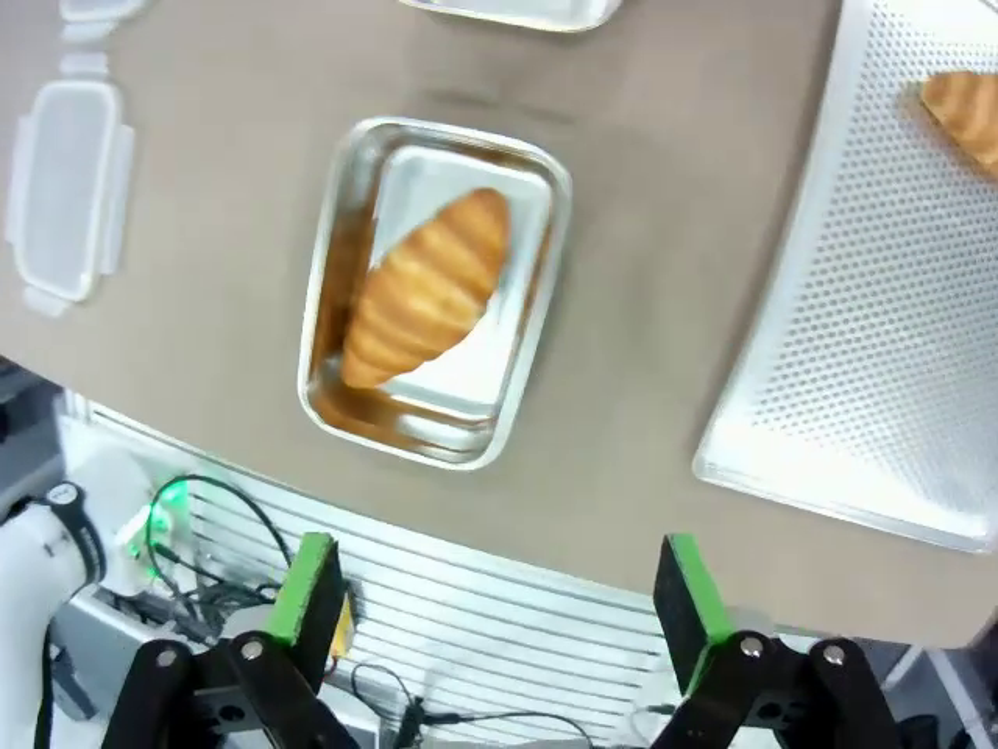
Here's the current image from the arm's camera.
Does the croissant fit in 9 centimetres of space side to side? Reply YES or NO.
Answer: YES
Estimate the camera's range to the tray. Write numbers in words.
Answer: thirty-two centimetres
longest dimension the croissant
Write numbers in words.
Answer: fourteen centimetres
